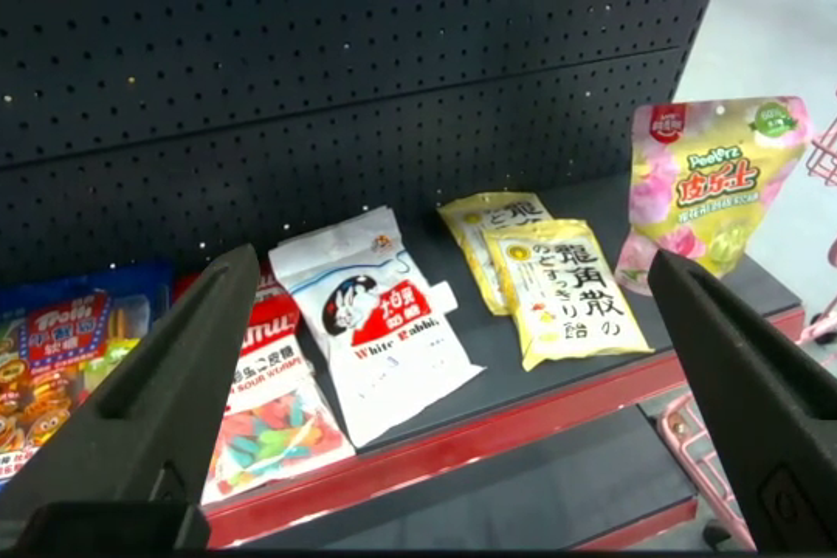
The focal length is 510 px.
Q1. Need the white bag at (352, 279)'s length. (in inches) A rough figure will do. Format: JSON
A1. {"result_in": 8}

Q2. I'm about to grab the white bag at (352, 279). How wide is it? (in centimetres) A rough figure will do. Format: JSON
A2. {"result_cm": 12}

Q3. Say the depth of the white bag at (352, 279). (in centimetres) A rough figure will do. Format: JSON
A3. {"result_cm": 50}

